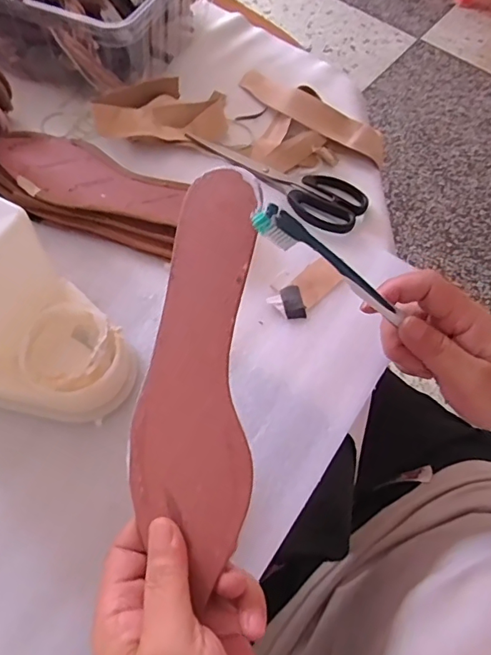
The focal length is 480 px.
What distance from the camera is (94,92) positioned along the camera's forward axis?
0.533m

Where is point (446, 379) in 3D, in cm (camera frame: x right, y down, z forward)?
(13.5, 3.5, 32.6)

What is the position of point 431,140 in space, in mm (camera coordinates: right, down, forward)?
(586, -588, 1528)

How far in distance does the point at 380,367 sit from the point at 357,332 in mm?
35

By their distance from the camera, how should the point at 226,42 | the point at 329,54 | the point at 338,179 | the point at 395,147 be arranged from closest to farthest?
1. the point at 338,179
2. the point at 226,42
3. the point at 395,147
4. the point at 329,54

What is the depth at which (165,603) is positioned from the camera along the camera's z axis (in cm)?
23.7

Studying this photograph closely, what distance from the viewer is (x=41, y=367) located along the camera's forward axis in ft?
1.116

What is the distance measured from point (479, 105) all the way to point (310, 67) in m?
1.312

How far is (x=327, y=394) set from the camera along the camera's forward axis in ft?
1.248

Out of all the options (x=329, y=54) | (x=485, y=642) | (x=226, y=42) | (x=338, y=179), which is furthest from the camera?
(x=329, y=54)

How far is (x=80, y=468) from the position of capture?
34.7cm

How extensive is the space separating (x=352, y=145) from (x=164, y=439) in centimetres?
38.2

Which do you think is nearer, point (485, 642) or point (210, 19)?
point (485, 642)

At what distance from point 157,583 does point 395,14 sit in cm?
214.7

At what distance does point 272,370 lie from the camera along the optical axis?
384mm

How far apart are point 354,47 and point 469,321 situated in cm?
168.9

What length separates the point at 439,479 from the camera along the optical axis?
0.518 m

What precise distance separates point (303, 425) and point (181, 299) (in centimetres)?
14.5

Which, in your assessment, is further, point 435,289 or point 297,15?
point 297,15

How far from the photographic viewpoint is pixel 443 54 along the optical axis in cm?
170.6

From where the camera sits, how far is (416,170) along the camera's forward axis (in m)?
1.467

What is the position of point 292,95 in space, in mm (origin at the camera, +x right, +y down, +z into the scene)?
(51, -252, 526)

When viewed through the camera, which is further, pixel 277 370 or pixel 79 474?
pixel 277 370
